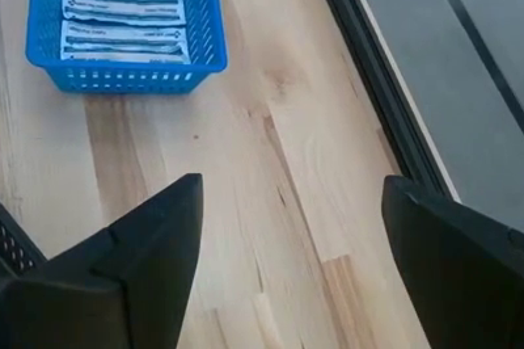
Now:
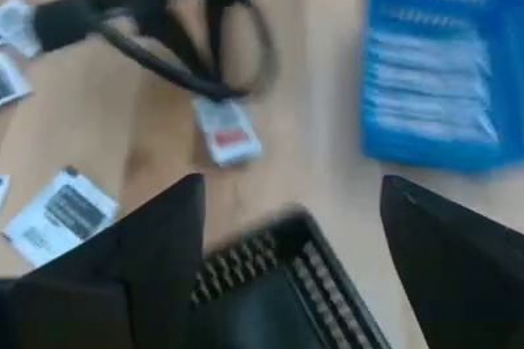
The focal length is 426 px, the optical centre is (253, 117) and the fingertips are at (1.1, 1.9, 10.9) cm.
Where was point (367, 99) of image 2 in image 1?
[61, 35]
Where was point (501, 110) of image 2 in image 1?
[195, 33]
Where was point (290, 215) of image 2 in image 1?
out of view
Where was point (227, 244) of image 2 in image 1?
out of view
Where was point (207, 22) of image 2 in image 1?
out of view
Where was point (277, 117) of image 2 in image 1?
out of view
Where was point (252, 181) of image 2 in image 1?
out of view
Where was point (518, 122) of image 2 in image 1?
[204, 42]
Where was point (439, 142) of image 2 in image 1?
[136, 70]
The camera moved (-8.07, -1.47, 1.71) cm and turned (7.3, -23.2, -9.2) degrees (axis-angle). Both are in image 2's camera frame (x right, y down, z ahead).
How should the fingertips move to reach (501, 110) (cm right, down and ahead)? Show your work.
Match in image 1: (195, 33)
Lens distortion: small
With the camera's turn undone = (195, 33) rotated by (-7.3, 23.2, 9.2) degrees = (380, 93)
Shift in x = 380 - 501 = -121 px
Pixels from centre = 380 - 253 = 127 px
Depth = (focal length · move right - pixels from centre · move ahead) / shift = (426 · (-8.07) - 127 · 1.71) / (-121) = (-3437.82 - 217.17) / (-121) = -3654.99 / (-121) = 30.2 cm
Right of the camera = (x - centre x) · depth / focal length = (501 - 253) · 30.2 / 426 = 17.6 cm
Down from the camera = (y - centre y) · depth / focal length = (110 - 117) · 30.2 / 426 = -0.5 cm
Offset = (right, down, depth) - fingertips = (17.6, -0.5, 30.2) - (1.1, 1.9, 10.9) = (16.5, -2.4, 19.3) cm
Would closing now pinch that exact spot? no
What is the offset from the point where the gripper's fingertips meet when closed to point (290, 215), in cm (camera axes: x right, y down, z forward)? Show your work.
Match in image 1: out of view, so can't triangulate
Depth ≈ 21.8 cm
Right of the camera = (x - centre x) · depth / focal length = (290 - 253) · 21.8 / 426 = 1.9 cm
Down from the camera = (y - centre y) · depth / focal length = (215 - 117) · 21.8 / 426 = 5.0 cm
Offset = (right, down, depth) - fingertips = (1.9, 5.0, 21.8) - (1.1, 1.9, 10.9) = (0.8, 3.1, 10.9) cm
Would closing now pinch that exact spot? no
